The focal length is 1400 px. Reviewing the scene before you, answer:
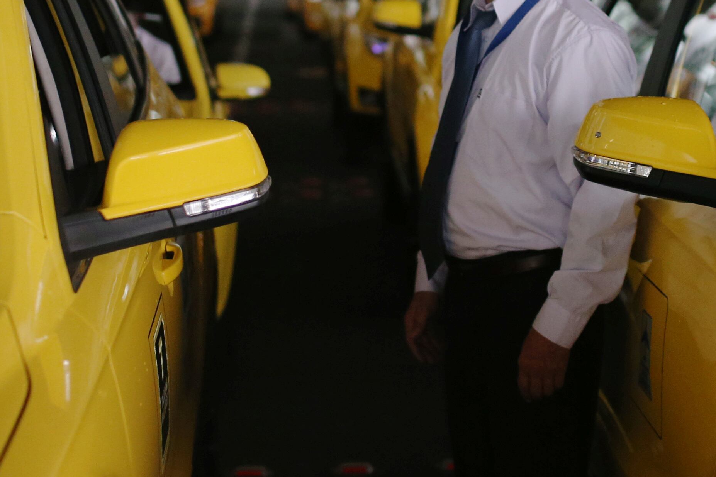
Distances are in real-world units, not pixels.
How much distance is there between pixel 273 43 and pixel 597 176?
22.3 metres

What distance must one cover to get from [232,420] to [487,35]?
103 inches

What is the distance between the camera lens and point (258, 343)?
21.5 ft

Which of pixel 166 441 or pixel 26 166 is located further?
pixel 166 441

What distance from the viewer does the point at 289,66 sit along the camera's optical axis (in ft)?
67.6

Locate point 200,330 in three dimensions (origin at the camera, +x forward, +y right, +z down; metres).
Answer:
(3.94, -0.43, 0.25)

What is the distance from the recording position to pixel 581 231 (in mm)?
2986

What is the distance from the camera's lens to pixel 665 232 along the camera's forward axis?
3.17 meters

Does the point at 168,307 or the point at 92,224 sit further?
the point at 168,307

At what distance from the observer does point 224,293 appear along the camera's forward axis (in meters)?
5.03

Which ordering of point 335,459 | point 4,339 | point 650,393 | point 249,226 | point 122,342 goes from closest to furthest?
1. point 4,339
2. point 122,342
3. point 650,393
4. point 335,459
5. point 249,226

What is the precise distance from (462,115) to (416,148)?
157 inches

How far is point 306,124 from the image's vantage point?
1432cm

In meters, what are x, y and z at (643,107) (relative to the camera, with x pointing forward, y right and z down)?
(2.71, 0.56, -0.25)

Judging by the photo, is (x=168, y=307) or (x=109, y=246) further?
(x=168, y=307)

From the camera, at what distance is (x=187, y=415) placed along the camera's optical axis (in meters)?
3.51

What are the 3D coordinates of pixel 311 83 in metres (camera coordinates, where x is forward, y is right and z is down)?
(18.35, -0.60, -2.04)

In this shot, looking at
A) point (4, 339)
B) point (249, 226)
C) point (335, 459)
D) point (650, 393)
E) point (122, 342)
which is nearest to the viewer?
point (4, 339)

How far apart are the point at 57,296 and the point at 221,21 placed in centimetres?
2860

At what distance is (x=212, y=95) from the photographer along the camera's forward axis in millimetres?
5988

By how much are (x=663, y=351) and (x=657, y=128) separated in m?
0.60

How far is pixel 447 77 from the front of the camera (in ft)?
11.5

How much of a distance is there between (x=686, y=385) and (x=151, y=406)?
1072 mm
